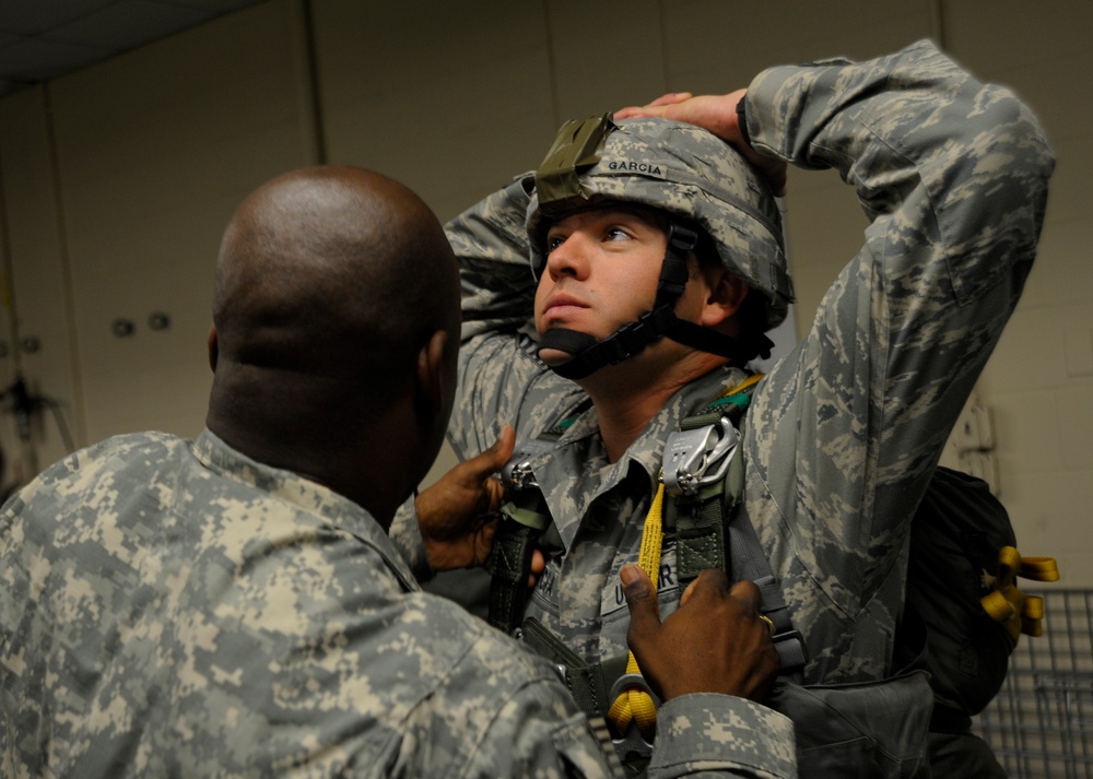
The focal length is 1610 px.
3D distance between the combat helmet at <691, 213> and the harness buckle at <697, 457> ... 0.25 m
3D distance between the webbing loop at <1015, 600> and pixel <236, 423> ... 0.78 m
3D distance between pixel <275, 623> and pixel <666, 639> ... 0.40 m
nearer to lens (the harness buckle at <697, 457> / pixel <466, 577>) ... the harness buckle at <697, 457>
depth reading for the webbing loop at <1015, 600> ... 1.49 m
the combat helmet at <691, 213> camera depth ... 1.52 m
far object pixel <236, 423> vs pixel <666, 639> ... pixel <666, 639>
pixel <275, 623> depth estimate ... 1.00 m
